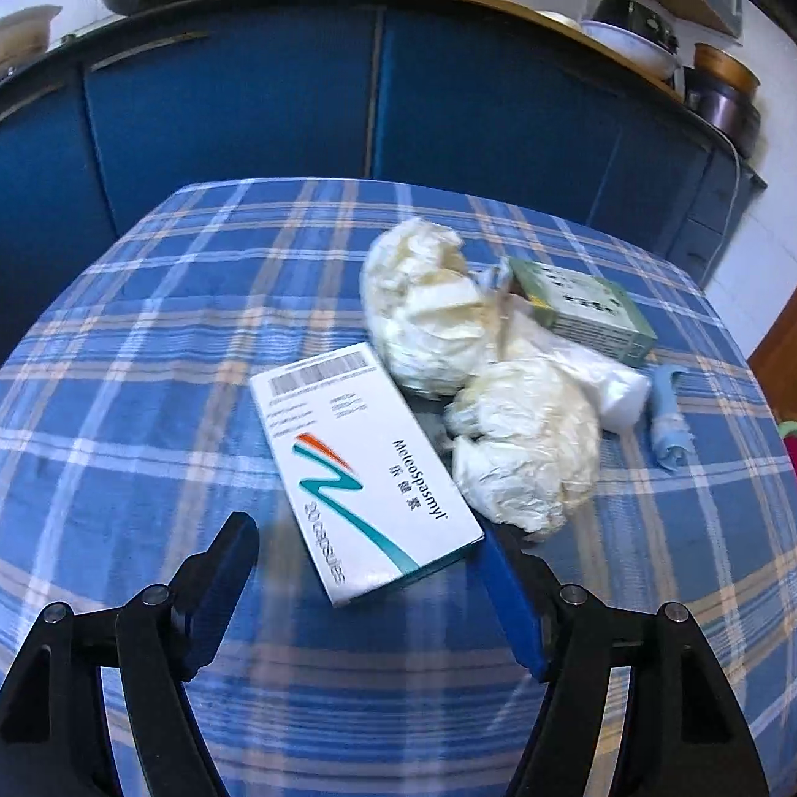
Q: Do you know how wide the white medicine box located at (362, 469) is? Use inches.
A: My estimate is 1.9 inches.
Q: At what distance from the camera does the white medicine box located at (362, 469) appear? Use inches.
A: It's about 4.6 inches away.
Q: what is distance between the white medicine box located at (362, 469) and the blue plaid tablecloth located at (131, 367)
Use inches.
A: Best guess: 5.3 inches.
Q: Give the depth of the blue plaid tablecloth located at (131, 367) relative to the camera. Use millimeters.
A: The blue plaid tablecloth located at (131, 367) sits about 164 millimeters away.
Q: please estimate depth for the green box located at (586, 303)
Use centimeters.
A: It's about 16.4 centimeters away.
